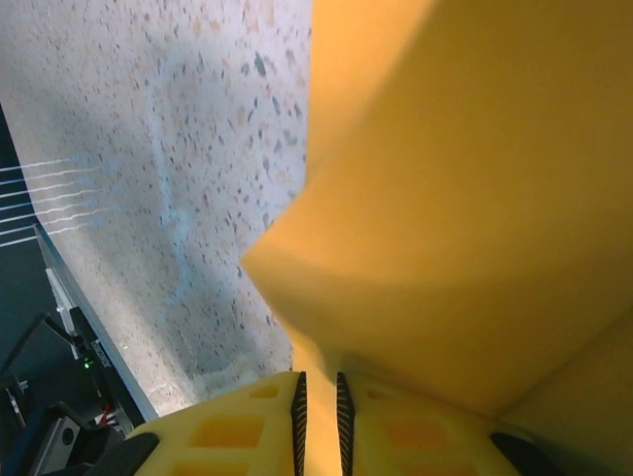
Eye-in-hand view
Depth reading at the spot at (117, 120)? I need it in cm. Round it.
17cm
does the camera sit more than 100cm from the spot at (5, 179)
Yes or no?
no
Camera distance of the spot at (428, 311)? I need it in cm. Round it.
7cm
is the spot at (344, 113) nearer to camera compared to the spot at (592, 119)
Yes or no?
no
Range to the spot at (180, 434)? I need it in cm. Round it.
6cm
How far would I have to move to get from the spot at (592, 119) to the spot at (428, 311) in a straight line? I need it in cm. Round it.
4cm
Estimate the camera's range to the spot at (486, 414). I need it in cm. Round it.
7cm
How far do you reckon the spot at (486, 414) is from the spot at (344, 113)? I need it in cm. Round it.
6cm
